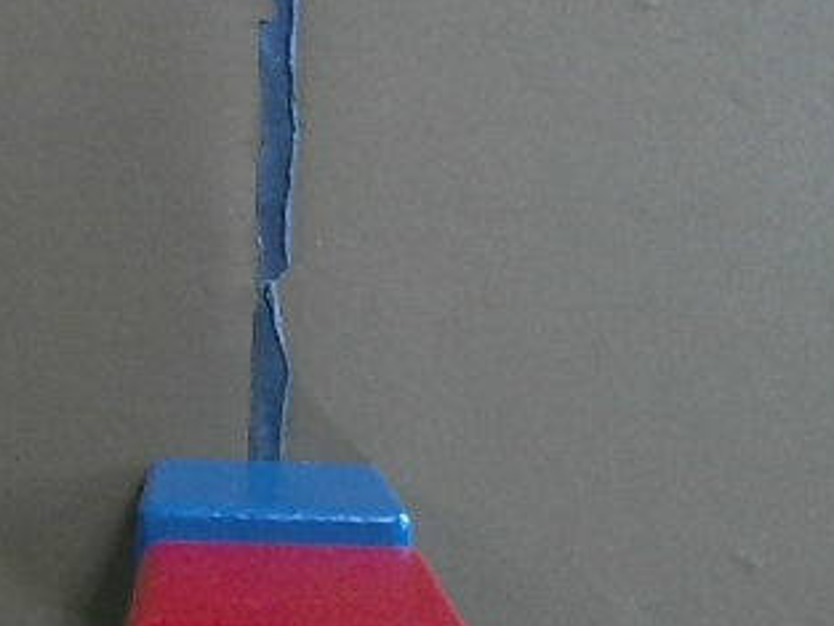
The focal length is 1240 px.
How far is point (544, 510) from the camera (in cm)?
27.4
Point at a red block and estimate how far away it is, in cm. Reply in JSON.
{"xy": [225, 614], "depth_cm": 18.8}
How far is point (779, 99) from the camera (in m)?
0.274
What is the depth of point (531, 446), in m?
0.274
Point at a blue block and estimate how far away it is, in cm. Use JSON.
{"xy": [254, 502], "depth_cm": 23.1}
